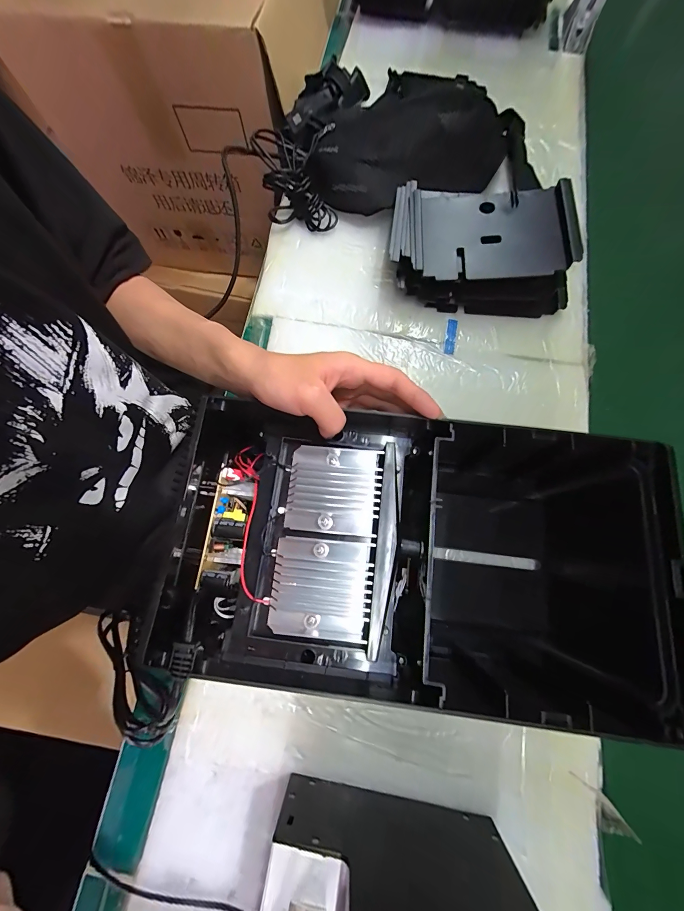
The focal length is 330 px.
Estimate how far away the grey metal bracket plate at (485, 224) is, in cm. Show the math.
Edge pixels: (390, 232), (579, 229)
True size ~ 22.6 cm
Apparent size = sqrt((579 - 390)**2 + (232 - 229)**2) = 189 px
Depth = focal length * true size / apparent size = 330 * 22.6 / 189 = 39.5 cm
